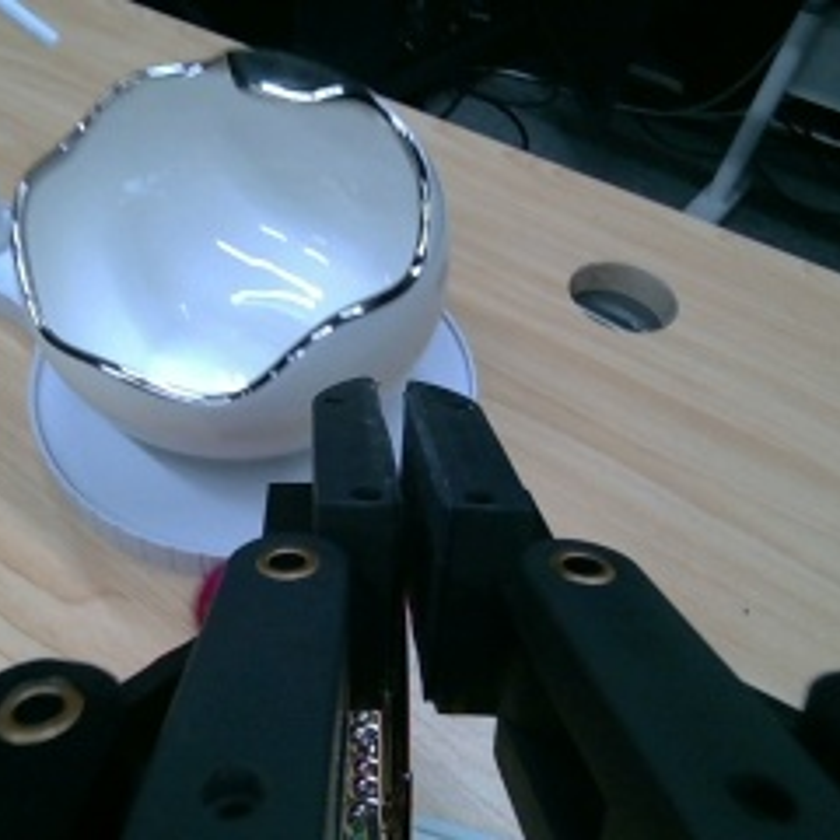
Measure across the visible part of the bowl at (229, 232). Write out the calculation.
Real size: about 12.5 cm
Opposite edges: (88, 403), (385, 106)
Size in pixels = sqrt((385 - 88)^2 + (403 - 106)^2) = 420 px
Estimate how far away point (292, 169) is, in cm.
28.2
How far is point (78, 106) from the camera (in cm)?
44.2
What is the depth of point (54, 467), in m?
0.26
